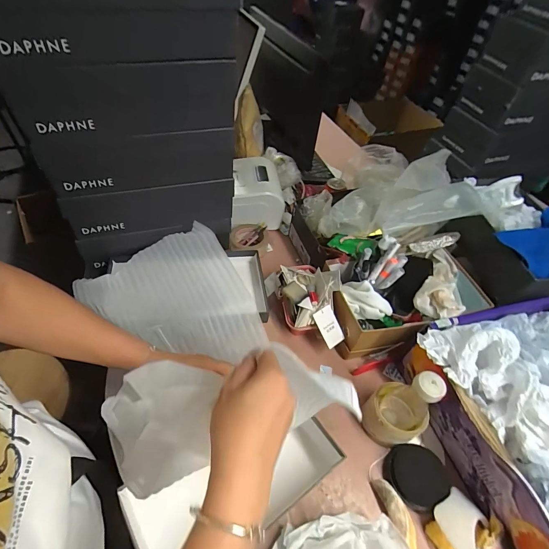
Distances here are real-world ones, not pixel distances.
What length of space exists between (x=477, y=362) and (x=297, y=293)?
0.314m

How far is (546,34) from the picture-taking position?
0.684 metres

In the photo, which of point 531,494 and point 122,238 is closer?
point 531,494

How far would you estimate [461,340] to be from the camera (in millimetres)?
532

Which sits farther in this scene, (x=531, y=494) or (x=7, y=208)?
(x=7, y=208)

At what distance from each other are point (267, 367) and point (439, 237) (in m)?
0.645

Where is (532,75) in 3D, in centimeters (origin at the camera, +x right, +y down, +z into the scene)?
(54.7, -42.4, 74.2)

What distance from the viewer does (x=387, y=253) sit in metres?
0.705

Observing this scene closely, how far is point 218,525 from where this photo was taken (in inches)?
8.20

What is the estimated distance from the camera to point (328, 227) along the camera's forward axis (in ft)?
2.535

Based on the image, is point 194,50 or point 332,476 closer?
point 194,50

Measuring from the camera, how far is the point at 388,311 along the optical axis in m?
0.683

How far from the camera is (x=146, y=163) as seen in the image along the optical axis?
1.656ft

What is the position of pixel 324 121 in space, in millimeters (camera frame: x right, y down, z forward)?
(178, -555, 1205)

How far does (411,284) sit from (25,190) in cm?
211.8

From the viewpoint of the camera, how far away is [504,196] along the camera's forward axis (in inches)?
31.58

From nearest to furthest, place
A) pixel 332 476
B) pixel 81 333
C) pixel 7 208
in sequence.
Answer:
pixel 81 333
pixel 332 476
pixel 7 208

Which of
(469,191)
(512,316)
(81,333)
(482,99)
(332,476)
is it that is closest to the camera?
(81,333)

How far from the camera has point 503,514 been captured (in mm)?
487

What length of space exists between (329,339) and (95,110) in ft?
1.786

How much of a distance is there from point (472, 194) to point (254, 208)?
49.8 centimetres

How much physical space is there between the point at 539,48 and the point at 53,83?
2.887 feet

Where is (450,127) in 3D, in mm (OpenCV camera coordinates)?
(484, -408, 945)
